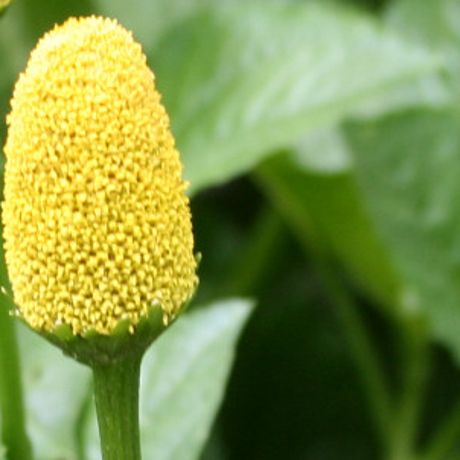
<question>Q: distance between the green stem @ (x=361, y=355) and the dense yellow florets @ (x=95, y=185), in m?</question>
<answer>Around 0.115 metres, point to point.</answer>
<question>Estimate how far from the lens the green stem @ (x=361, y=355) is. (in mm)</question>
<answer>It's 233 millimetres away.</answer>
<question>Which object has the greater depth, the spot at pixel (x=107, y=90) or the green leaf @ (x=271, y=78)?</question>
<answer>It's the green leaf @ (x=271, y=78).</answer>
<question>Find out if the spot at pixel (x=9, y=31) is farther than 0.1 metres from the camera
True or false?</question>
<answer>true</answer>
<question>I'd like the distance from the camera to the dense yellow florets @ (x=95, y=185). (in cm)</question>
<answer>The camera is 12.6 centimetres from the dense yellow florets @ (x=95, y=185).</answer>
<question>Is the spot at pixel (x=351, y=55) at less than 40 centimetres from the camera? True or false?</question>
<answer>true</answer>
